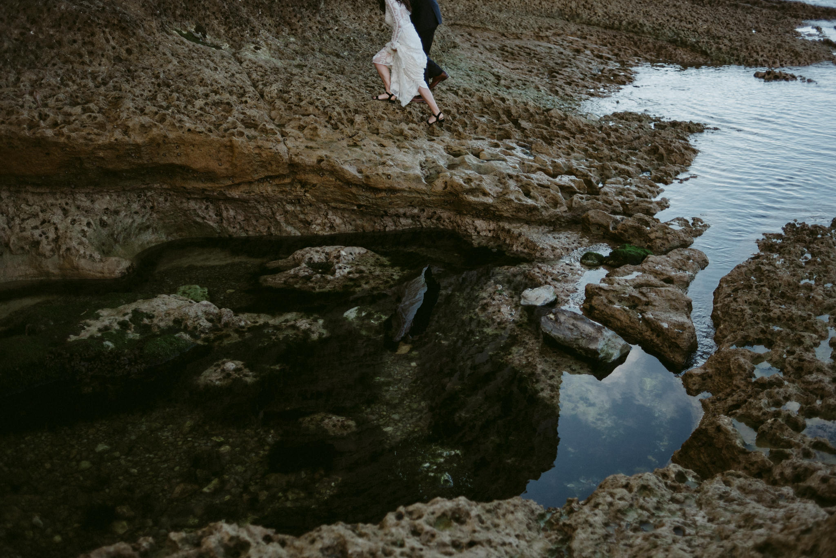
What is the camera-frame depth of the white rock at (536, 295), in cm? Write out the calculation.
Opposite edges: (520, 301), (556, 295)
Real span parallel to the image plane ~ 31.1 cm
Span in pixels = sqrt((556 - 520)**2 + (301 - 295)**2) = 36 px
Focal length ~ 550 px
Distance from the camera = focal length * real span / span in pixels = 550 * 31.1 / 36 = 475.1 cm
